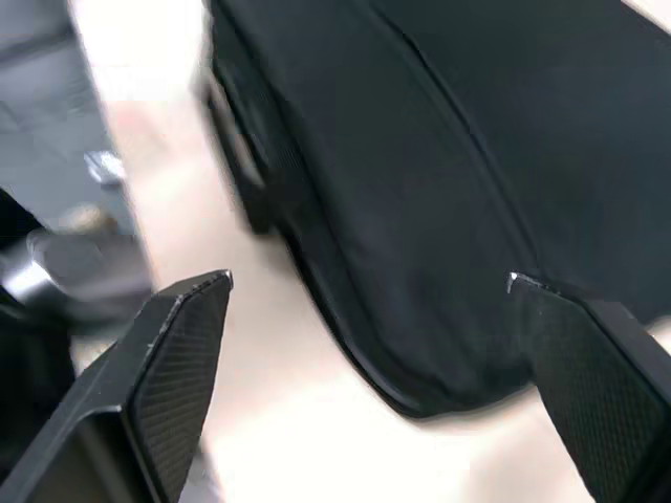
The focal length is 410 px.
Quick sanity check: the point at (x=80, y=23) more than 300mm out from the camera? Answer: yes
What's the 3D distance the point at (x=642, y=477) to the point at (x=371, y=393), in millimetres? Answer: ~139mm
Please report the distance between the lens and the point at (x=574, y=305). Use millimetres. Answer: ~76mm
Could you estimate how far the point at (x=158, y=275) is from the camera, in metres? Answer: ~0.243m
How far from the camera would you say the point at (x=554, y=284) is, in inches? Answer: ~3.5in
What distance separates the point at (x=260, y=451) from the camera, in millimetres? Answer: ~191mm
